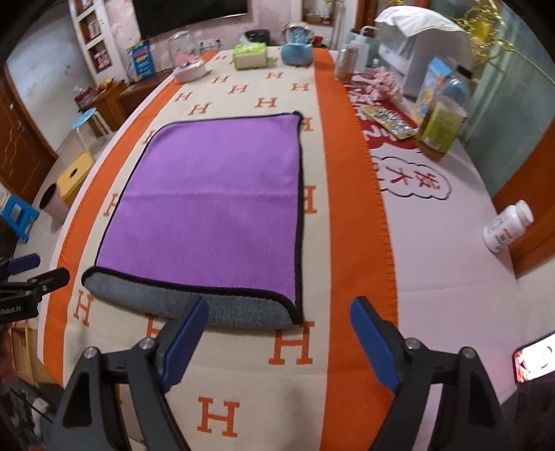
How far does the camera sit from the tissue box at (249, 56) in millimeters? -> 494 millimeters
As seen in the photo, which lies farther from the camera: pixel (189, 372) or the oil bottle at (442, 125)? -> The oil bottle at (442, 125)
Depth estimate for pixel (344, 352), please. [millimeters] -> 189 millimeters
